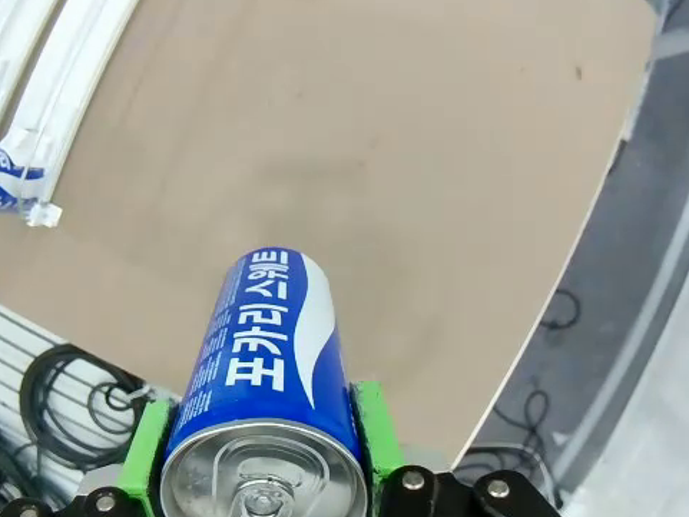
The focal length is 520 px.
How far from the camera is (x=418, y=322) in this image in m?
0.482

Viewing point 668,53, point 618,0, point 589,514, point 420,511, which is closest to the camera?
point 420,511

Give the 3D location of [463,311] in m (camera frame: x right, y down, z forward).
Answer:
(0.114, 0.050, 0.487)

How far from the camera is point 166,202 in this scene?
1.426 ft

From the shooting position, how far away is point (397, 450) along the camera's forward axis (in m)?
0.114

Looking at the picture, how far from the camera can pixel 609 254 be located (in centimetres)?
144.1

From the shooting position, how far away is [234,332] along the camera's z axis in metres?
0.139

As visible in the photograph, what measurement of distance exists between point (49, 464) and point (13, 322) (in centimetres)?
20.1

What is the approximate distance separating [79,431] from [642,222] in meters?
1.580

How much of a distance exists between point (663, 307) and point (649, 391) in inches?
11.28

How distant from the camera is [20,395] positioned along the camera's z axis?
22.15 inches

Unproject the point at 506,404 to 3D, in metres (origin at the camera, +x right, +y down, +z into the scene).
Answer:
(0.483, 0.425, 1.445)

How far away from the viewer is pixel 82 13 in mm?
393

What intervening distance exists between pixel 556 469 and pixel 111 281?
1.551 m

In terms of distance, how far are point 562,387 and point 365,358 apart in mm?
1222

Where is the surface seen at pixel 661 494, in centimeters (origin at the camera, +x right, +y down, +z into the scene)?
(90.5, 64.7, 116.3)

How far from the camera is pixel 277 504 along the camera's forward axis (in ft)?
0.368

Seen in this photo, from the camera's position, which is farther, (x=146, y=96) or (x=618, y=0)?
(x=618, y=0)

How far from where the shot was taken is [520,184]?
48.1cm

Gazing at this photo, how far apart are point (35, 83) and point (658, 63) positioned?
1.728 meters

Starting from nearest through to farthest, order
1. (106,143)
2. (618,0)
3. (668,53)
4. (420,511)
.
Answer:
(420,511) → (106,143) → (618,0) → (668,53)

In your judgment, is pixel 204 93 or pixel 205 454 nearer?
pixel 205 454

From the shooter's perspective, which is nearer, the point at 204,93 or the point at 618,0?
the point at 204,93
